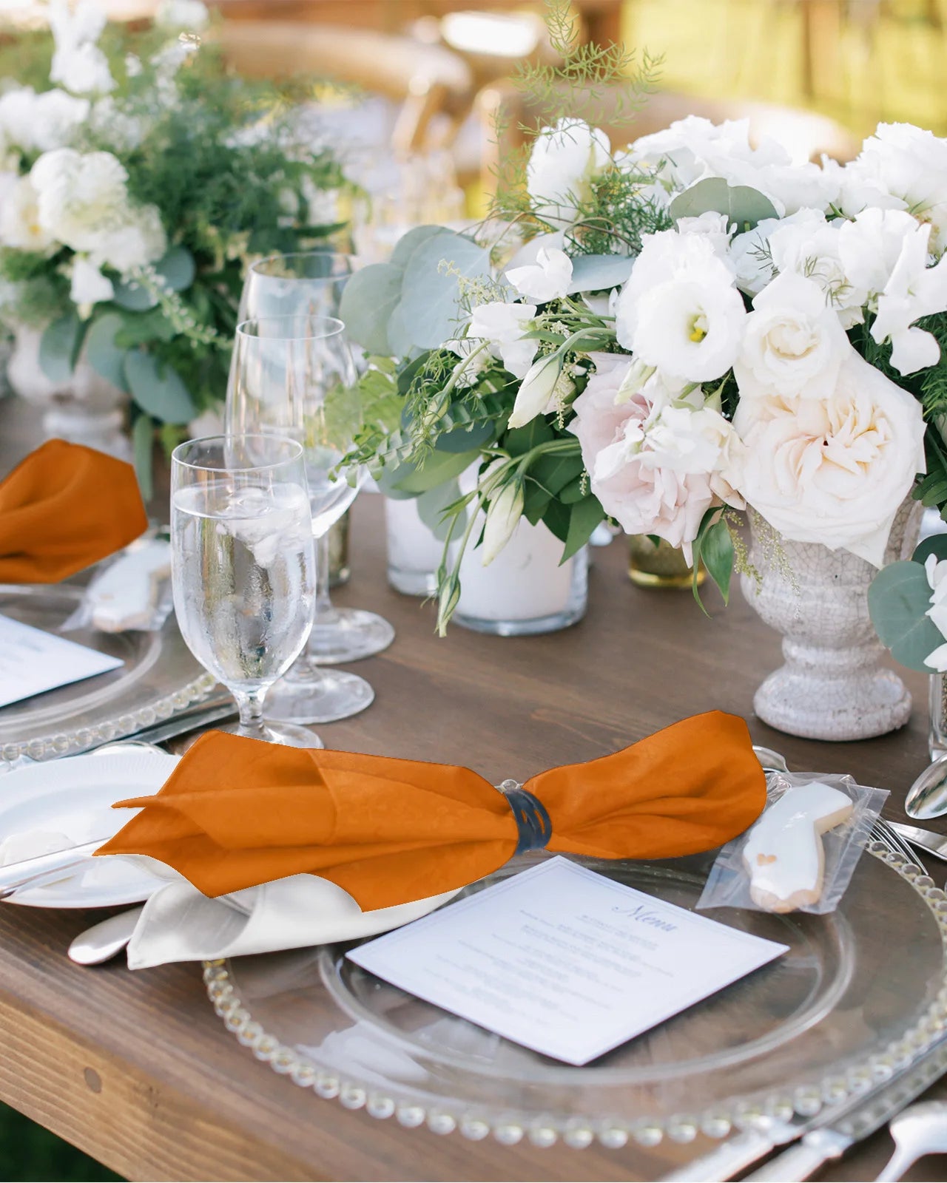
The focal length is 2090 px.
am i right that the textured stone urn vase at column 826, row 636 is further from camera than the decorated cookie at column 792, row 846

yes

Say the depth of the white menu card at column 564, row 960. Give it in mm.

898 millimetres

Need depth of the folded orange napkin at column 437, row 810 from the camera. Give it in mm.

953 millimetres

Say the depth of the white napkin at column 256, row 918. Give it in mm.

898 millimetres

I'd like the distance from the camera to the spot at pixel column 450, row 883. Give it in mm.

938 millimetres

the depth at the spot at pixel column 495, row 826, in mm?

952 millimetres

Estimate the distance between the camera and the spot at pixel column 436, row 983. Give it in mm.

885 millimetres

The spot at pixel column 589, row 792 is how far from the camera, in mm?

981 millimetres

